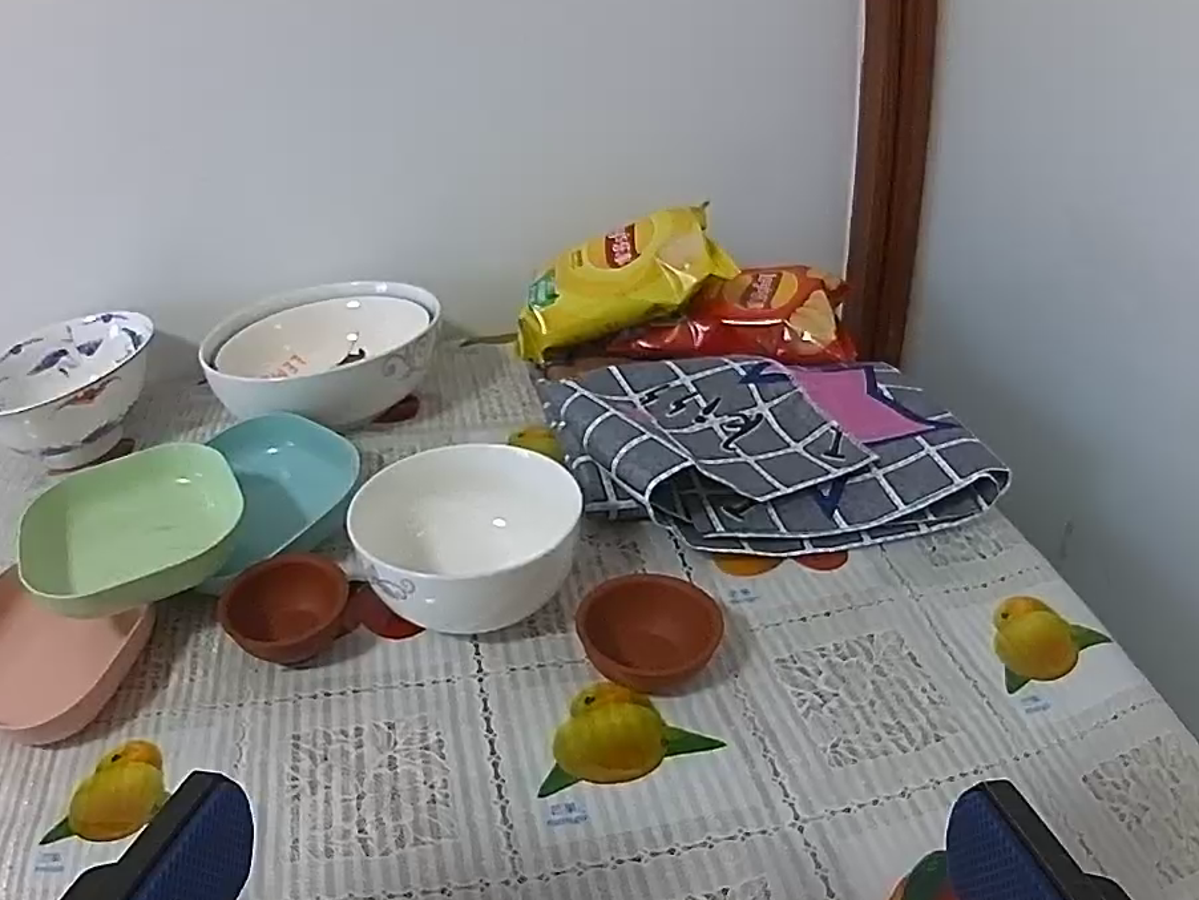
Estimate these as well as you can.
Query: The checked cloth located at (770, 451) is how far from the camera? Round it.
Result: It's 0.52 metres away.
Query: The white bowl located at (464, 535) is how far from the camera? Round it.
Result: It's 0.46 metres away.
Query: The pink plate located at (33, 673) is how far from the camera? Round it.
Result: It's 0.39 metres away.
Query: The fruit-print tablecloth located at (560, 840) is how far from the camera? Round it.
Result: It's 0.33 metres away.
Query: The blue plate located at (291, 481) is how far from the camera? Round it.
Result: It's 0.52 metres away.
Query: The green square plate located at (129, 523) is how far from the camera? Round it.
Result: It's 0.45 metres away.
